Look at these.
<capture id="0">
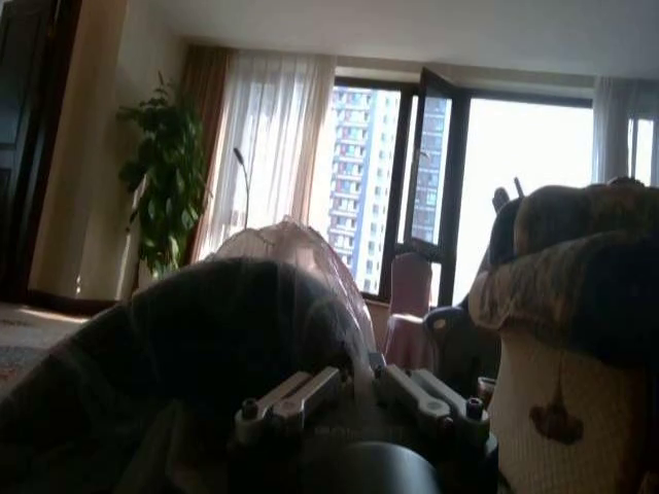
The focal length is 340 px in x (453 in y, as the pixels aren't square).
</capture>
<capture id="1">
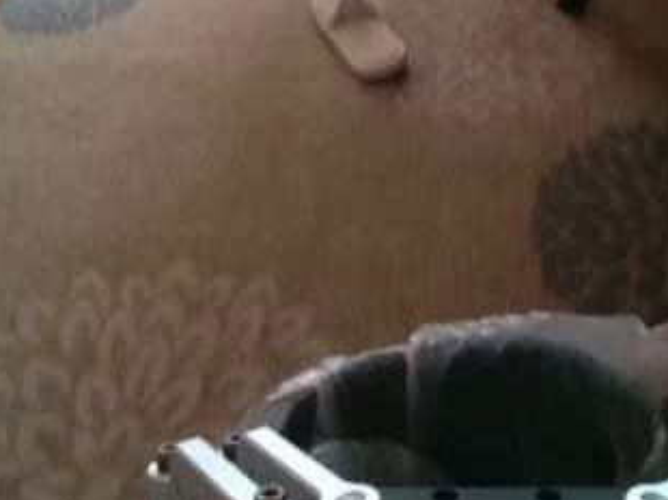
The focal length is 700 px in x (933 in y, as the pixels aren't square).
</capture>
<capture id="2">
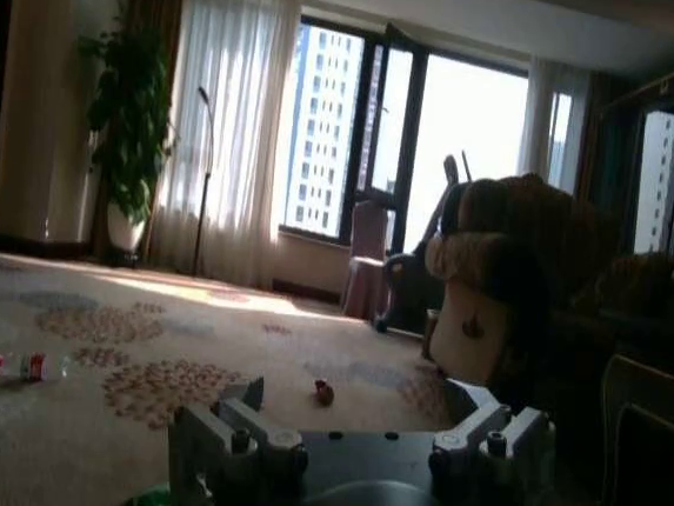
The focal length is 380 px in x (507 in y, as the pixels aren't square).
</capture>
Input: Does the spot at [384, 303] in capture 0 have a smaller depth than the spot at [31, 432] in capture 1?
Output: no
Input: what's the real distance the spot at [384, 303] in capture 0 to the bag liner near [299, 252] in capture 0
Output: about 3.13m
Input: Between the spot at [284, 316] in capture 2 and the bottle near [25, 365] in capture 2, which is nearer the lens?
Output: the bottle near [25, 365] in capture 2
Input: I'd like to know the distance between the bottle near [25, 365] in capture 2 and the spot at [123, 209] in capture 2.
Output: about 2.18m
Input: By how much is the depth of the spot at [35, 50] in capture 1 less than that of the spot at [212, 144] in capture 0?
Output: 2.49m
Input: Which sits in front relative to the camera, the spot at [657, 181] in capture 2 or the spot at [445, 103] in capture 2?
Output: the spot at [657, 181] in capture 2
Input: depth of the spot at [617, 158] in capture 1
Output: about 0.82m
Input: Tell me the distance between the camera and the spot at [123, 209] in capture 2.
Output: about 3.19m
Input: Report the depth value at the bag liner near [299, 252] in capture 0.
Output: about 0.25m
